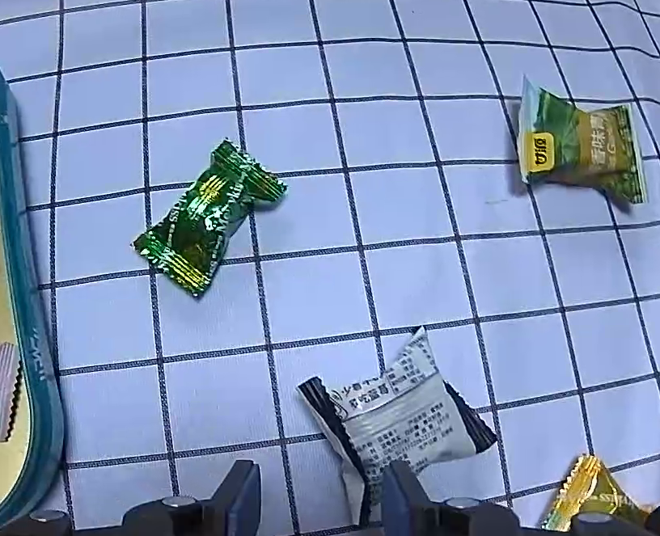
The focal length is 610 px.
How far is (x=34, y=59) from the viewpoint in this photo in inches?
10.01

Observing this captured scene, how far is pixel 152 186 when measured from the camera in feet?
0.787

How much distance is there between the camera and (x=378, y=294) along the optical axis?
23.5cm

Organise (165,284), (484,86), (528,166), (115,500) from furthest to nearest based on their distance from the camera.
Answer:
(484,86) → (528,166) → (165,284) → (115,500)

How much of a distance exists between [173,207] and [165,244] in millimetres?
14

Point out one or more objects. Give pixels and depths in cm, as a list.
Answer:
- gold tin (18, 261): 19.5 cm
- green foil candy (207, 216): 22.2 cm
- white-and-black packet (391, 415): 19.7 cm
- gold candy (588, 495): 21.1 cm
- green-yellow packet (580, 145): 24.5 cm

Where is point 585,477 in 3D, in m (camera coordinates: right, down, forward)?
(0.102, 0.081, 0.213)

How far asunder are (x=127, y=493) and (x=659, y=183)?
0.280 meters

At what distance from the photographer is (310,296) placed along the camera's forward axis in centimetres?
23.2

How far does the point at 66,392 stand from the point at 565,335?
0.661 ft

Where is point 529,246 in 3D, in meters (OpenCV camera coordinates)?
(0.086, -0.011, 0.251)

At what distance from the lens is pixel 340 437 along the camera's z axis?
7.67 inches

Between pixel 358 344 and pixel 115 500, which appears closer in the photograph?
pixel 115 500

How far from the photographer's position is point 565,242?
255mm

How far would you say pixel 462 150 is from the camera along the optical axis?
26.3 centimetres

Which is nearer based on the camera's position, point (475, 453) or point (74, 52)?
point (475, 453)

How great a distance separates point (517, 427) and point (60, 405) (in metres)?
0.174

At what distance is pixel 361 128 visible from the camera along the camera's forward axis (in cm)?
26.0
